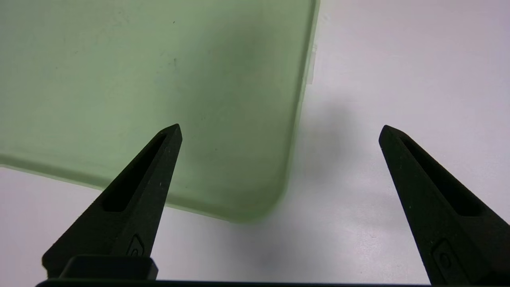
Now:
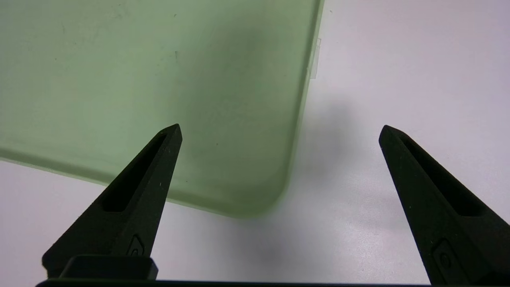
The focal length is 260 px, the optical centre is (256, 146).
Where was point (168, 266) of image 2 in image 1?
[170, 268]
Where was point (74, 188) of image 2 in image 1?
[75, 193]
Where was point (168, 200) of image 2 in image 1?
[168, 204]
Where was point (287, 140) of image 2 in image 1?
[285, 144]
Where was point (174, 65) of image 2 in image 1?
[172, 70]
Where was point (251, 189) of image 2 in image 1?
[249, 192]
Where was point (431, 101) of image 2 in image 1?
[428, 102]
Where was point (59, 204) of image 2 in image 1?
[61, 209]
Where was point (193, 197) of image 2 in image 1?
[193, 201]
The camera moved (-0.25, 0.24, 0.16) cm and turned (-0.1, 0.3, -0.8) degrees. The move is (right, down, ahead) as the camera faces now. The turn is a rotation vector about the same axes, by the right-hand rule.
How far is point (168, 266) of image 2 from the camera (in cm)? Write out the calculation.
In image 1: (170, 268)
Lens distortion: small
Without the rotation = (170, 268) rotated by (0.1, -0.3, 0.8) degrees = (167, 266)
Shift in x = 167 - 168 = -1 px, too small to triangulate
Depth ~ 20.6 cm
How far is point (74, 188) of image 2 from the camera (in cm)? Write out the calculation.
In image 1: (75, 193)
Lens distortion: small
Without the rotation = (75, 193) rotated by (0.1, -0.3, 0.8) degrees = (72, 190)
Shift in x = 72 - 74 = -2 px, too small to triangulate
Depth ~ 22.2 cm
